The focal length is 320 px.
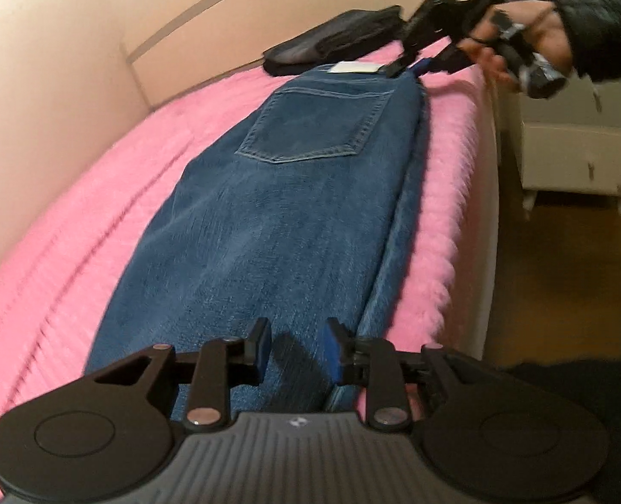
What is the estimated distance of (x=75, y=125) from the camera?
42.88 inches

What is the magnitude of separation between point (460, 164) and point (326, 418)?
241 mm

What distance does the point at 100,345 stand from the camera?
0.226m

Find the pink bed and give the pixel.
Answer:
(69,249)

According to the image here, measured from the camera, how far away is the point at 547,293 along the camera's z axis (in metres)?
0.602

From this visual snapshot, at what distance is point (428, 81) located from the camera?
38.0 centimetres

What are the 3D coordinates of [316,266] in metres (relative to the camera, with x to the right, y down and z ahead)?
(0.004, 0.009, 0.200)

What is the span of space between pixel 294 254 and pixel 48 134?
58.63 inches

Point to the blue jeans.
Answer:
(287,215)

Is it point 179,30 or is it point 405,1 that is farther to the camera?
point 179,30

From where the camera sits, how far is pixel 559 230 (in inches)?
26.91

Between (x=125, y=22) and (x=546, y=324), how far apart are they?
6.587 ft

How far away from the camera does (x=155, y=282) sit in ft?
0.797

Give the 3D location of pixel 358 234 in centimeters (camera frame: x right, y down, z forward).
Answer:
(3.1, -1.1, 20.4)

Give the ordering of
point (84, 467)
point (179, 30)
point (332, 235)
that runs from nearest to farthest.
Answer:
point (84, 467)
point (332, 235)
point (179, 30)

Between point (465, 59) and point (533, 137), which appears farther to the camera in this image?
point (533, 137)

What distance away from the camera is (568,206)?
2.335 feet

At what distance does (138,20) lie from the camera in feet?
3.379

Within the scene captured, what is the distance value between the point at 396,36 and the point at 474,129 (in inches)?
20.45
